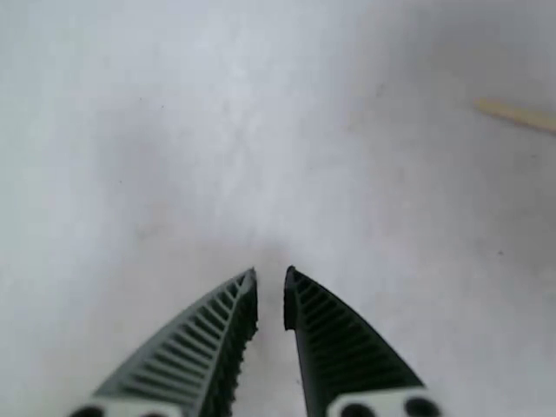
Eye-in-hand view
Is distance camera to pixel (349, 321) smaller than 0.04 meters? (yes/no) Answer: no
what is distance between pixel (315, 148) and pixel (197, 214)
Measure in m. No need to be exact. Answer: about 0.06 meters
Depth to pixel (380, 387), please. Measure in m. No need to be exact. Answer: about 0.08 meters
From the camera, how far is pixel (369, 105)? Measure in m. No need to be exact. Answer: about 0.16 meters
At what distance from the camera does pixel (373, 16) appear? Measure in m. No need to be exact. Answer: about 0.17 meters
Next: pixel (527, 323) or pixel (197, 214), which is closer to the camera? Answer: pixel (527, 323)
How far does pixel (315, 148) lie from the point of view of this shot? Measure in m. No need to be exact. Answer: about 0.16 meters
